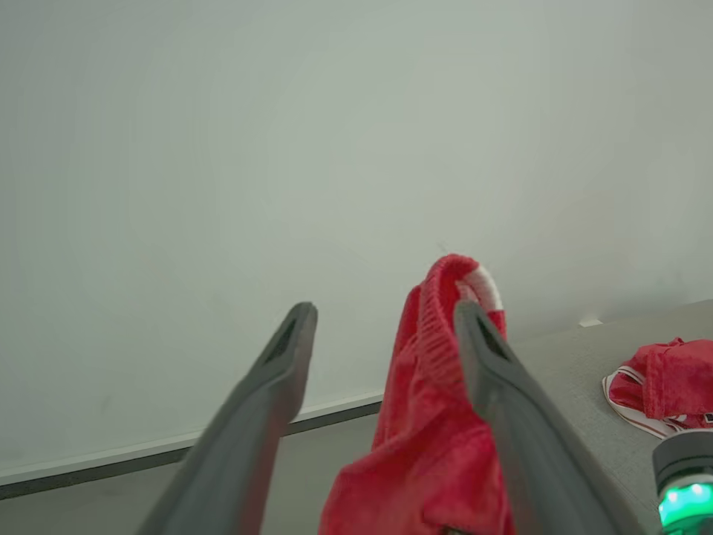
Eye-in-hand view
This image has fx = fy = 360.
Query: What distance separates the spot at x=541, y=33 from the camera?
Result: ~616 mm
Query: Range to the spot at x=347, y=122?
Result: ~575 mm
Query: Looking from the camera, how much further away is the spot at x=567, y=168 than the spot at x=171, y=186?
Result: ~228 mm
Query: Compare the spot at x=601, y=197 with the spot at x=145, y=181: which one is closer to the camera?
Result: the spot at x=145, y=181
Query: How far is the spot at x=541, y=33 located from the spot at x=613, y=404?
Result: ~618 mm
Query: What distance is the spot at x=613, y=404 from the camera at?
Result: ~465 mm
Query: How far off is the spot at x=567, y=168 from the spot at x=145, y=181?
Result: ~791 mm
